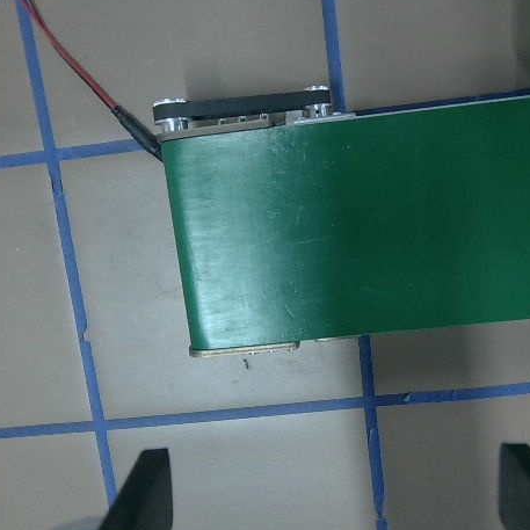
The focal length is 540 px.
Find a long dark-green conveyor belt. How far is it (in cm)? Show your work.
Position in the image: (485, 211)
Opposite edges: (409, 111), (432, 325)
Span in the image = sqrt((432 - 409)**2 + (325 - 111)**2) = 215 px
True span ~ 14.6 cm
Depth = focal length * true span / span in the image = 540 * 14.6 / 215 = 36.7 cm
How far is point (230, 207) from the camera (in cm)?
36.9
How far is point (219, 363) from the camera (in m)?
0.464
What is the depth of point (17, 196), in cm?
44.9
